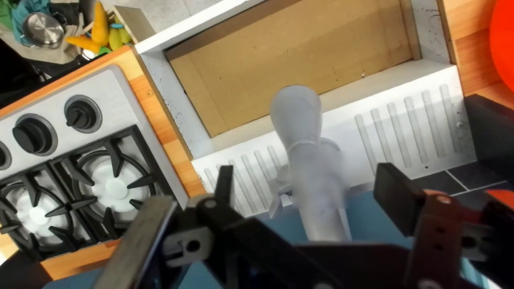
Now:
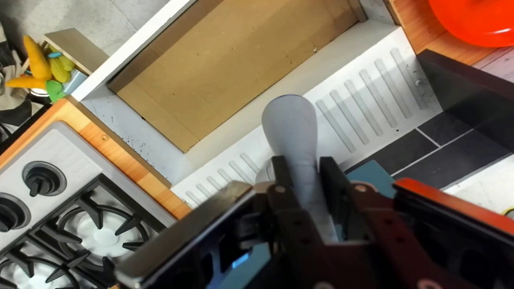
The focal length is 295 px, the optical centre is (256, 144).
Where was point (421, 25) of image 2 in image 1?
[475, 69]
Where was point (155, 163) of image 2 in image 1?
[184, 134]
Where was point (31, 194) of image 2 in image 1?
[67, 123]
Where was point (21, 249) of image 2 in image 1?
[35, 177]
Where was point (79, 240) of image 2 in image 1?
[92, 182]
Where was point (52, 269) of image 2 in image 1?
[55, 205]
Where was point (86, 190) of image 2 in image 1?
[116, 135]
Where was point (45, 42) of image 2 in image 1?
[112, 12]
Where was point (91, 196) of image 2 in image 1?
[119, 144]
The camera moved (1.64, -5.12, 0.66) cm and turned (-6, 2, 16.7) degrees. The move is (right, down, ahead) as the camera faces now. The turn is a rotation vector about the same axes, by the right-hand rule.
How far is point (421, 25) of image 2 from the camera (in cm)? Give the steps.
Match in image 1: (475, 69)
Lens distortion: small
With the camera's turn undone = (475, 69) rotated by (6, -2, -16.7) degrees = (433, -23)
Disparity in y = -23 − 25 = -48 px
Pixels from centre = -23 − 144 = -167 px
Depth = (focal length × move down − pixels from centre × move ahead) ÷ disparity = (295 × (-5.12) − (-167) × 0.66) ÷ (-48) = (-1510.4 − (-110.22)) ÷ (-48) = -1400.18 ÷ (-48) = 29.2 cm
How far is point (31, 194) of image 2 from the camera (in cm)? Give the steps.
Match in image 1: (67, 123)
Lens distortion: small
With the camera's turn undone = (67, 123) rotated by (6, -2, -16.7) degrees = (49, 150)
Disparity in y = 150 − 194 = -44 px
Pixels from centre = 150 − 144 = 6 px
Depth = (focal length × move down − pixels from centre × move ahead) ÷ disparity = (295 × (-5.12) − 6 × 0.66) ÷ (-44) = (-1510.4 − 3.96) ÷ (-44) = -1514.36 ÷ (-44) = 34.4 cm
